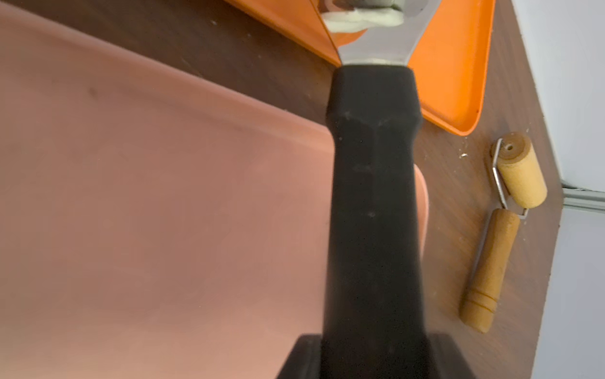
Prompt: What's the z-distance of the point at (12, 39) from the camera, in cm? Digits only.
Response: 11.2

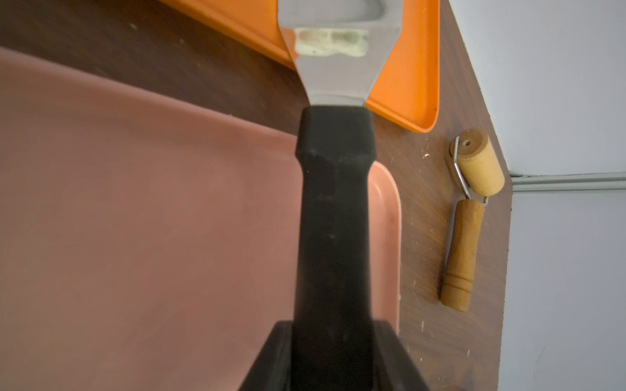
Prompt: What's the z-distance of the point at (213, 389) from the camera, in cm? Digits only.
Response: 11.2

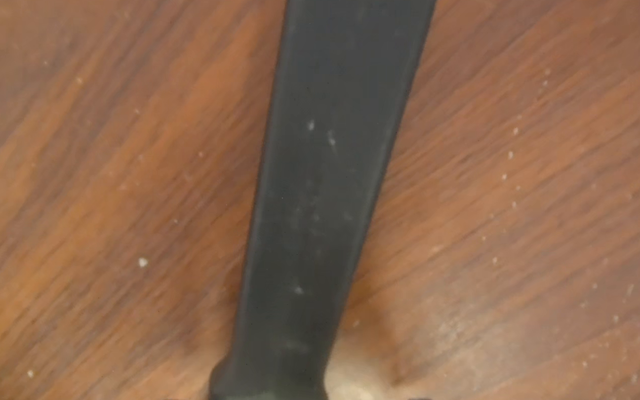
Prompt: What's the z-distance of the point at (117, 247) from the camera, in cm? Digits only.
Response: 9.4

